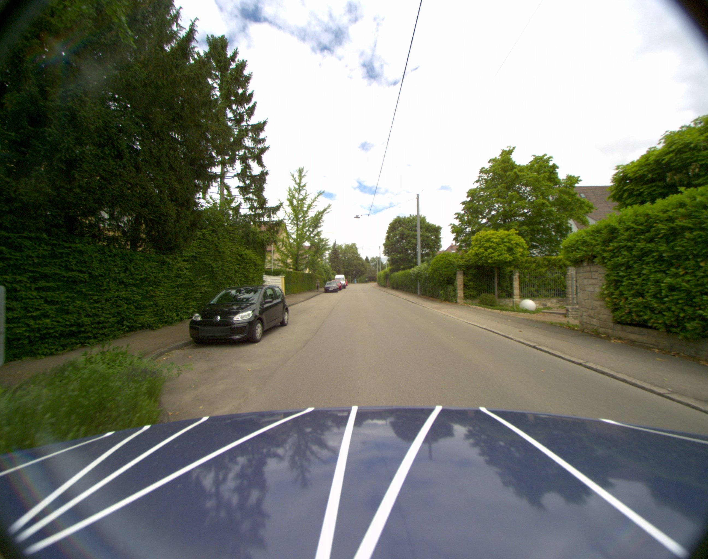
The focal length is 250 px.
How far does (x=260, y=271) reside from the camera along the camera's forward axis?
15.3m

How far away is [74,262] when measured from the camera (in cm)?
525

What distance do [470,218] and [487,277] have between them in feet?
16.8

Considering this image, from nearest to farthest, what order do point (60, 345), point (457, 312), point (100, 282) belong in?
point (60, 345) < point (100, 282) < point (457, 312)

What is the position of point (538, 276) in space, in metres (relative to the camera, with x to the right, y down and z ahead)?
(10.93, -0.33, 14.83)

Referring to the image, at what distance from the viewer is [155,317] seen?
743 cm

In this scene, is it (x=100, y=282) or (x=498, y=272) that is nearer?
(x=100, y=282)

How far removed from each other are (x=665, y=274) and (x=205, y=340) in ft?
31.1

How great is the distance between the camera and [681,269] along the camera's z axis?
4406mm

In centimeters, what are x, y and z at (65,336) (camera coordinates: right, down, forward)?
(-591, 112, 507)

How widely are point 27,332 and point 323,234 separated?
92.0ft

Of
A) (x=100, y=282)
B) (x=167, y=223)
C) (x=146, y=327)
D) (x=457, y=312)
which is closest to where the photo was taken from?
(x=100, y=282)

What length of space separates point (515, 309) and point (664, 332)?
8859 millimetres

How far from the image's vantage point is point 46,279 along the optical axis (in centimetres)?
475

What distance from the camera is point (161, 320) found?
305 inches

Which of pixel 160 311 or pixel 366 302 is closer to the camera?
pixel 160 311

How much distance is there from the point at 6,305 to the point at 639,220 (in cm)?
1192

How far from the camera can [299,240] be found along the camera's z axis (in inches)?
1095

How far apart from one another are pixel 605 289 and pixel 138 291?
39.2 feet

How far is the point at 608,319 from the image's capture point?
5.91 meters

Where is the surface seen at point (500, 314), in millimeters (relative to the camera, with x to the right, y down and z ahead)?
(6443, 1413, 11020)

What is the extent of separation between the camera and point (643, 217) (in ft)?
16.2
